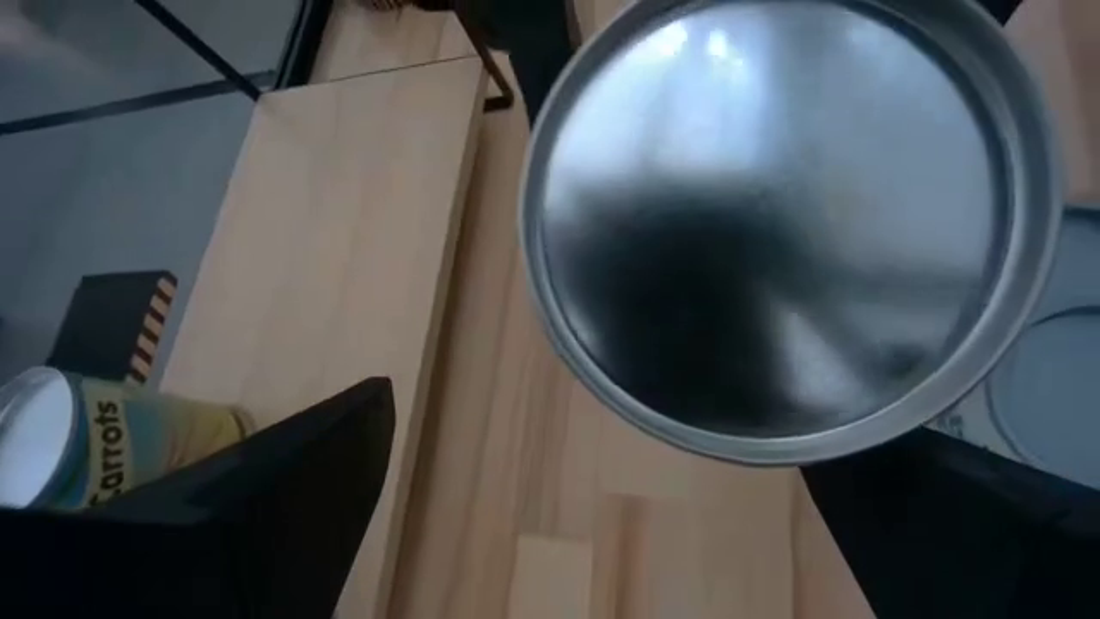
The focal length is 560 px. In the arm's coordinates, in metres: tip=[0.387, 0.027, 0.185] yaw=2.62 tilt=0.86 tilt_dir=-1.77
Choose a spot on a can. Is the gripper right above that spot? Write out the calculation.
Can: at (97, 435)
Where the gripper would land: (711, 513)
Gap right in the image ≈ -0.238 m
Gap up in the image ≈ 0.026 m
Image right, in the arm's axes = (cos(yaw), sin(yaw)) = (cos(2.62), sin(2.62)) = (-0.867, 0.498)
Image up, in the arm's axes = (-sin(yaw), cos(yaw)) = (-0.498, -0.867)
Move = gap right × image right + gap up × image up = -0.238 × (-0.867, 0.498) + 0.026 × (-0.498, -0.867) = (0.193, -0.141) m
Target = tip + move = (0.387, 0.027) + (0.193, -0.141) = (0.580, -0.114) m
Distance to move = √(0.193² + (-0.141)²) = 0.239 m
Lined up (within 0.02 m)? 0.239 ≥ 0.02, so no
